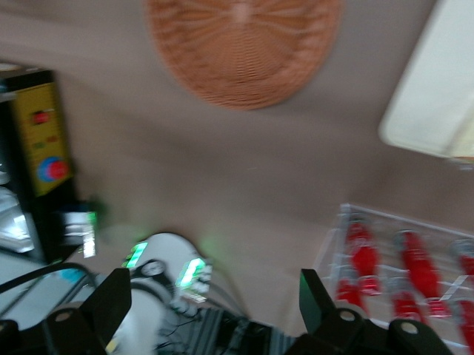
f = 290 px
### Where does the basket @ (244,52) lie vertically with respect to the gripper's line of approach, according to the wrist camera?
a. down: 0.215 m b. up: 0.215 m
b. up: 0.215 m

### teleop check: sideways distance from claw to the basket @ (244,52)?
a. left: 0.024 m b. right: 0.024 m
b. right: 0.024 m

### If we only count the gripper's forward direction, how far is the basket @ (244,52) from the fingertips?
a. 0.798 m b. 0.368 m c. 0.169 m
b. 0.368 m

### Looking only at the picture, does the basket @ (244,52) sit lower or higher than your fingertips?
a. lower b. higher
b. higher

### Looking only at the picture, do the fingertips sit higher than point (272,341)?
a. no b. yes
b. yes

